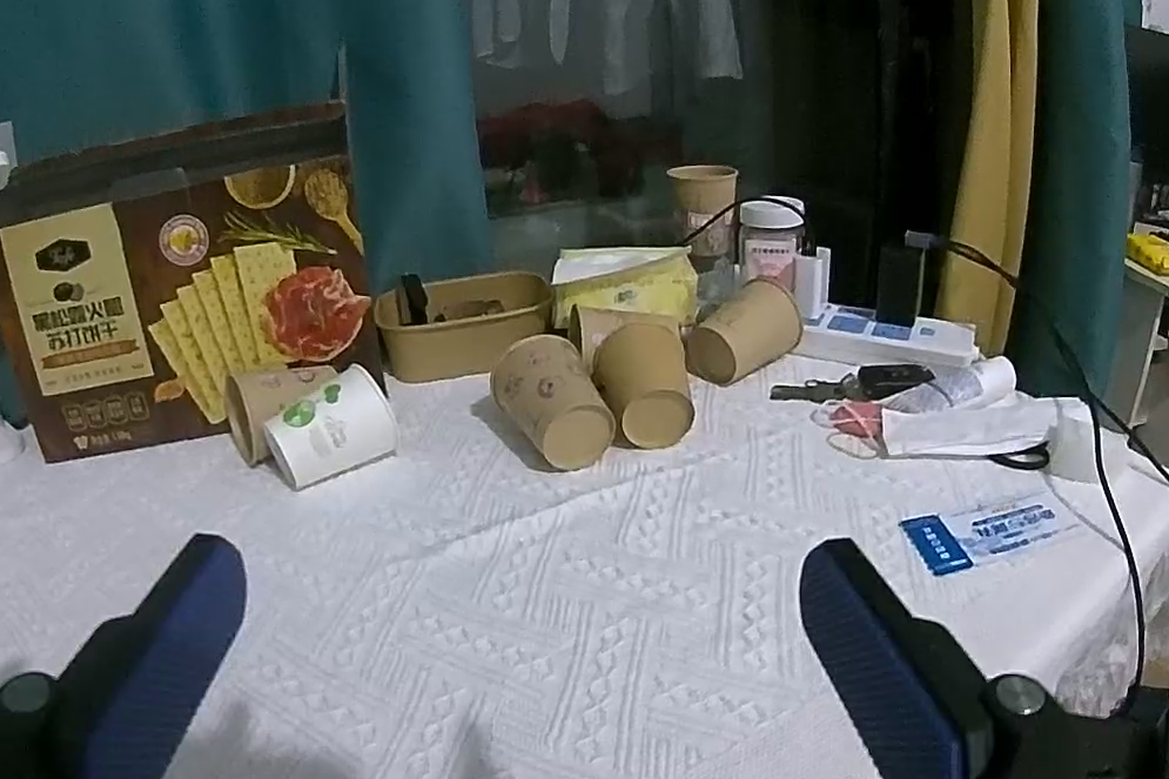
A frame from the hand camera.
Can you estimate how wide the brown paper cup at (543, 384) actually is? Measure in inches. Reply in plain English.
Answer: For the brown paper cup at (543, 384), the width is 2.3 in.
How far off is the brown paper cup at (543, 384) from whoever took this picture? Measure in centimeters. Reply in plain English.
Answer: In this image, the depth of the brown paper cup at (543, 384) is roughly 50.1 cm.
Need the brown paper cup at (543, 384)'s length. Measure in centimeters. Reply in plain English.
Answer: The longest side of the brown paper cup at (543, 384) is approximately 10.3 cm.
